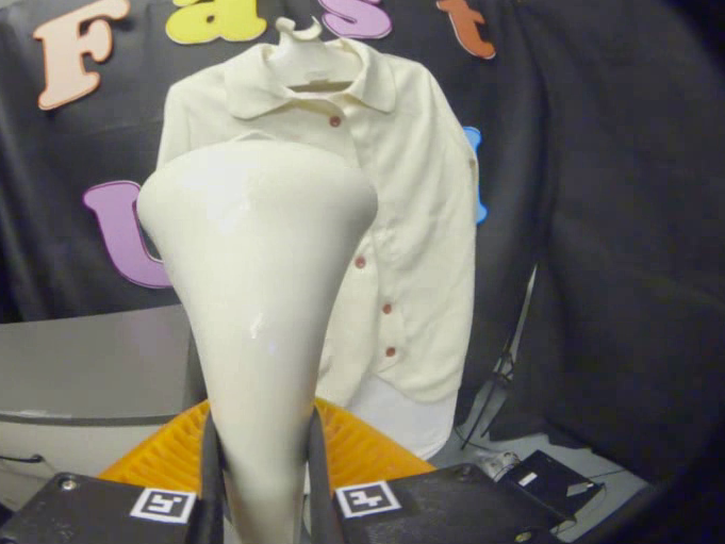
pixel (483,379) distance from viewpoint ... 112.9 centimeters.
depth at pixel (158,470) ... 7.2 centimeters.
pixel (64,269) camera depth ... 56.2 centimeters.
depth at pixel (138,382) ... 28.7 centimeters.
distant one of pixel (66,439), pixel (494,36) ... Pixel (494,36).
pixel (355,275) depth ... 41.5 centimeters.
